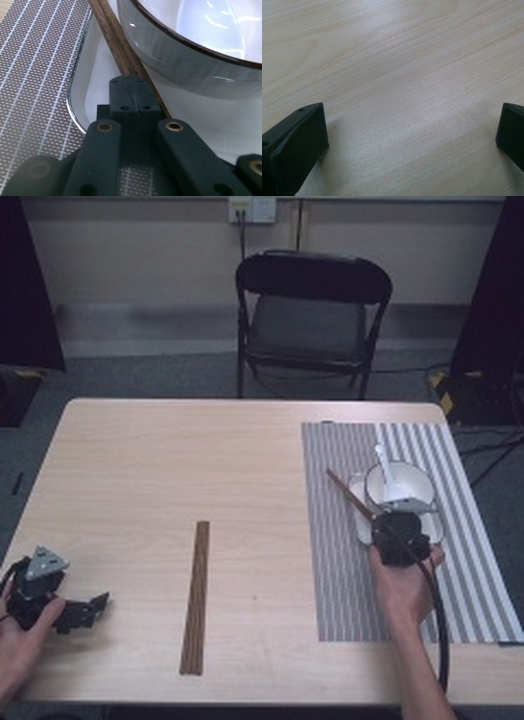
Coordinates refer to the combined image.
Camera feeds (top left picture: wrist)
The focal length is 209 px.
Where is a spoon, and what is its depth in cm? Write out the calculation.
Position in the image: (207, 8)
Edges: (177, 11), (232, 11)
Apparent size = 232 - 177 = 55 px
Real size ≈ 3.4 cm
Depth = focal length × real size / apparent size = 209 × 3.4 / 55 = 12.9 cm
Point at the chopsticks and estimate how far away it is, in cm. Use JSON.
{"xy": [106, 18], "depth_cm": 14.3}
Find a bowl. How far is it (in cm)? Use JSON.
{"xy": [193, 57], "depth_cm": 7.5}
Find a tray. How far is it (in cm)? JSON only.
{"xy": [97, 85], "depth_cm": 13.5}
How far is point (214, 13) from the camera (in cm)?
12.6
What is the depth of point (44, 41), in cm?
15.4
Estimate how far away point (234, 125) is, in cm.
12.6
